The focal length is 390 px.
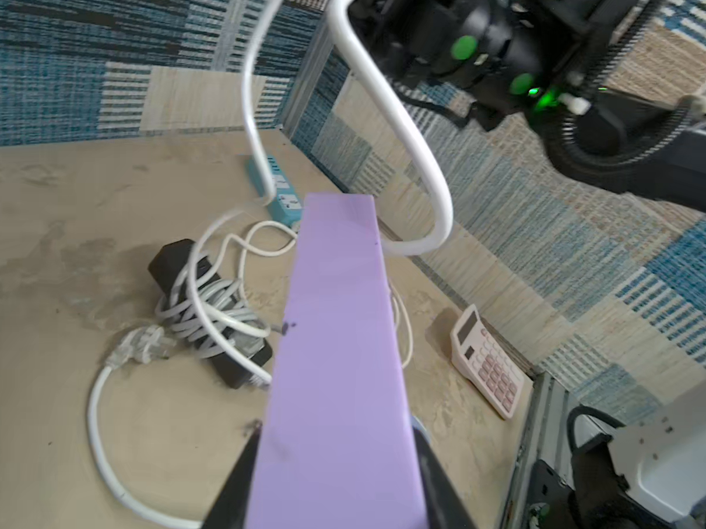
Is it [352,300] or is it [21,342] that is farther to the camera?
[21,342]

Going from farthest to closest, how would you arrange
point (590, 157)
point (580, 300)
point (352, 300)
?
point (580, 300) > point (590, 157) > point (352, 300)

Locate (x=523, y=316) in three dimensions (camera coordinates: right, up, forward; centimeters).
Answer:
(31.7, -8.7, 75.9)

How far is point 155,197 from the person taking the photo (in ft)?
1.75

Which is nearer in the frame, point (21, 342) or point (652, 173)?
point (652, 173)

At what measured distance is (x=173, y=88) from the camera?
0.61 meters

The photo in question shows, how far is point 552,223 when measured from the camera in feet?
2.23

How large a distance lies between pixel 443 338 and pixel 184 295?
42.5 centimetres

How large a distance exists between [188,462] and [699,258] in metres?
0.72

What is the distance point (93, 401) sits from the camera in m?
0.34

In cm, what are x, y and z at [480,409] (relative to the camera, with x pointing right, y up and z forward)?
(18.4, -19.4, 60.1)

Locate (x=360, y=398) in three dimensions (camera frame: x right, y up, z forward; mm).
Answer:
(1, -30, 100)

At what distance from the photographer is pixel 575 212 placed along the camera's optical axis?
657 mm

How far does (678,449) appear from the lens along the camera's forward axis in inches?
15.33

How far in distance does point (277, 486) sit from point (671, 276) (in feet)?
2.42

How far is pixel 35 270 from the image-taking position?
388 mm

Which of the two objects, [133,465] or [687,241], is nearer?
[133,465]

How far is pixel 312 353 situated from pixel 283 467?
0.03m

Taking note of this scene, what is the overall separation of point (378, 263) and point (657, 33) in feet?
2.07

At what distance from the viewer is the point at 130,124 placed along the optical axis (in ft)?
1.95

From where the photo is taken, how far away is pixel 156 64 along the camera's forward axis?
55.8 cm

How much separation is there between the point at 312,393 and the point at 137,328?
0.37 metres

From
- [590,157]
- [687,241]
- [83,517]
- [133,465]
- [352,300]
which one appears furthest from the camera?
[687,241]
